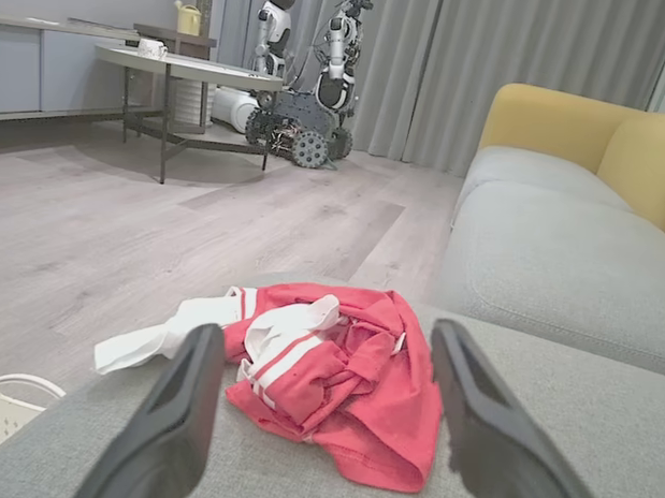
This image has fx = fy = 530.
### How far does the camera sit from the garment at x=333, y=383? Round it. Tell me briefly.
It's 36 centimetres away.

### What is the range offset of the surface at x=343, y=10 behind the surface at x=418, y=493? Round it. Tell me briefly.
Something like 262 centimetres.

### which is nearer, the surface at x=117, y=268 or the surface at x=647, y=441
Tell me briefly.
The surface at x=647, y=441, by the look of it.

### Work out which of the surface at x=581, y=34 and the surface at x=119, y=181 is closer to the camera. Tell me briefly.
I'd say the surface at x=119, y=181.

